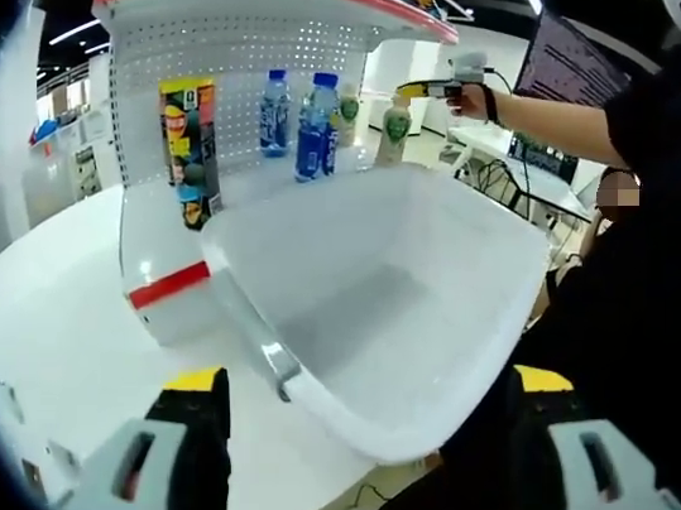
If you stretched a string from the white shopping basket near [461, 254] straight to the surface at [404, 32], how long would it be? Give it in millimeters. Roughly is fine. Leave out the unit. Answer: 583
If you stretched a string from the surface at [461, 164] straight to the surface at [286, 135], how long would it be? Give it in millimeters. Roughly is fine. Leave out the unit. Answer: 2109
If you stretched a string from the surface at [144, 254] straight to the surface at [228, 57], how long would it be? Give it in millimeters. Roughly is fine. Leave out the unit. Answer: 455
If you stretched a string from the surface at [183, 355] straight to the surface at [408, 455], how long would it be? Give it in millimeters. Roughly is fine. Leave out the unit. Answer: 394
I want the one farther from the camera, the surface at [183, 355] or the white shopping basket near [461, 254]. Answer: white shopping basket near [461, 254]
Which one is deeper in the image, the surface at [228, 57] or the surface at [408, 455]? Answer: surface at [228, 57]
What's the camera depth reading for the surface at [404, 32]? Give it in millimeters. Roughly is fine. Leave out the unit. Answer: 494
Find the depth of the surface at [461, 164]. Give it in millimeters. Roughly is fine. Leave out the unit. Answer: 2176
